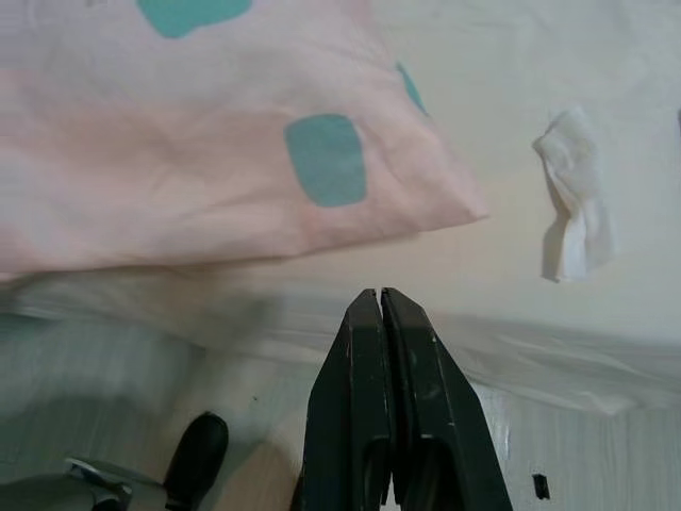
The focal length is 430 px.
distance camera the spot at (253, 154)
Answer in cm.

21.1 cm

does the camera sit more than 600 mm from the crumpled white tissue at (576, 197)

no

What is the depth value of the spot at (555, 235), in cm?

29.0 cm

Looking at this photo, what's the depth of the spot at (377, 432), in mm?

67 mm

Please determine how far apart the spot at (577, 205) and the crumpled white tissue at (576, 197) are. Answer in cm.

0.6 cm

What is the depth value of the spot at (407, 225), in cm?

23.7 cm

